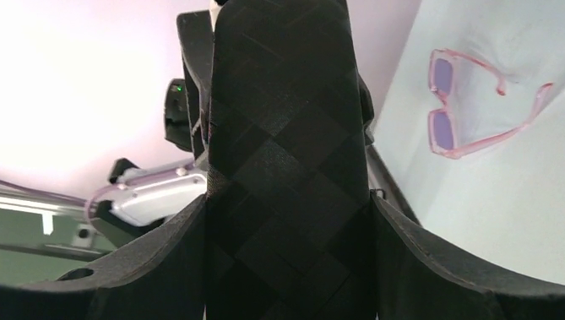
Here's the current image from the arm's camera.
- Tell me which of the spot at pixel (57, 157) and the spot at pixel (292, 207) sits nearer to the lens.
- the spot at pixel (292, 207)
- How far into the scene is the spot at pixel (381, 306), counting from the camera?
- ~4.8 in
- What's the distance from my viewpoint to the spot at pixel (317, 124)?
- ~5.2 in
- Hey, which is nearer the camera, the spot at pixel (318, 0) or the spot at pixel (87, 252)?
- the spot at pixel (318, 0)
